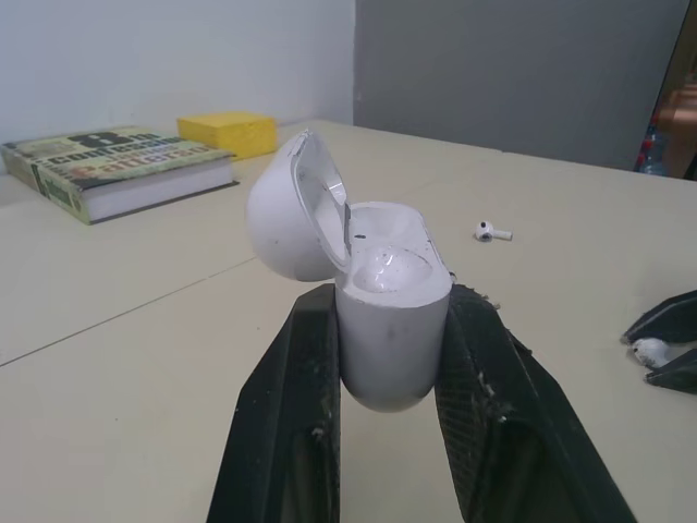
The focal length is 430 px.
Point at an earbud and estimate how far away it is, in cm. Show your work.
Pixel: (485, 233)
Edge pixels: (475, 231), (509, 231)
Size in the image = 509 − 475 = 34 px
Actual size ≈ 3.0 cm
Distance = focal length × actual size / size in the image = 430 × 3.0 / 34 = 37.9 cm
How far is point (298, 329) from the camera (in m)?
0.072
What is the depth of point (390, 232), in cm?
9.9
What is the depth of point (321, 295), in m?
0.084
